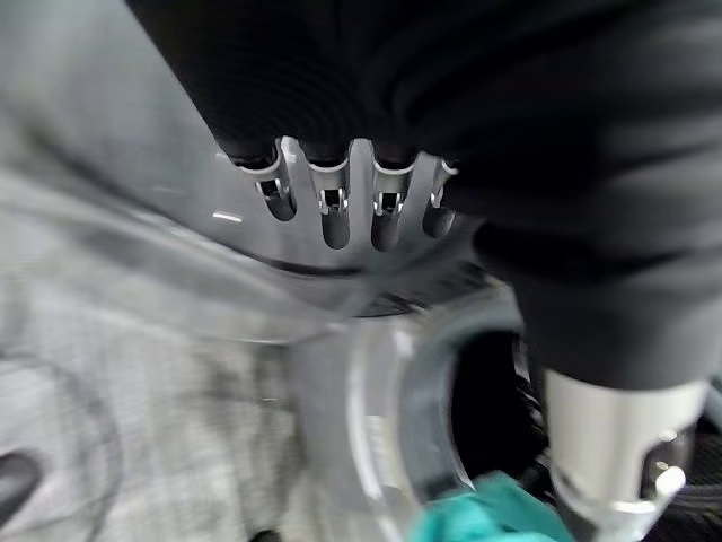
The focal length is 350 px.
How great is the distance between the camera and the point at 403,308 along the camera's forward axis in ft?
1.173

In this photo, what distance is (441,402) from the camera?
44.3 cm

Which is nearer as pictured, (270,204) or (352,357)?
(270,204)

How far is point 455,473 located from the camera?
0.439 m

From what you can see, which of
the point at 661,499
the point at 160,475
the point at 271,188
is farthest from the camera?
the point at 160,475

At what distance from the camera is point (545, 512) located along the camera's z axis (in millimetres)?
228

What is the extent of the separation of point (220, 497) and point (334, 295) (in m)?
0.395

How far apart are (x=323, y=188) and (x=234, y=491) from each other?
545mm

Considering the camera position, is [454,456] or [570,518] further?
[454,456]

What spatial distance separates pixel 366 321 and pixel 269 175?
1.070ft

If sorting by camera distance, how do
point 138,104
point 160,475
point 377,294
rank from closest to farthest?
1. point 138,104
2. point 377,294
3. point 160,475

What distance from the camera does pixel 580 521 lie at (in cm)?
9.8

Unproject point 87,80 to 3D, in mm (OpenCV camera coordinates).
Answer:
(-126, -94, 155)

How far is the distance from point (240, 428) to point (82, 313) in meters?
0.272

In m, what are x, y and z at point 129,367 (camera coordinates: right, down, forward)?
(-0.333, 0.105, 0.486)

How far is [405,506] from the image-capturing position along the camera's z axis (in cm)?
44.0

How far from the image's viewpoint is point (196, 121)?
0.178m

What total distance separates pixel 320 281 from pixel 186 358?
34.2 centimetres

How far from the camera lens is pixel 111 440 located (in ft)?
1.494

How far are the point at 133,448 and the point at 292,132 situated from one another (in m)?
0.543

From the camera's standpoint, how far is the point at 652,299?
0.056 meters

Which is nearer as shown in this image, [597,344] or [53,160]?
[597,344]

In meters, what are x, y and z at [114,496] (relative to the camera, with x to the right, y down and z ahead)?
(-0.323, 0.259, 0.443)
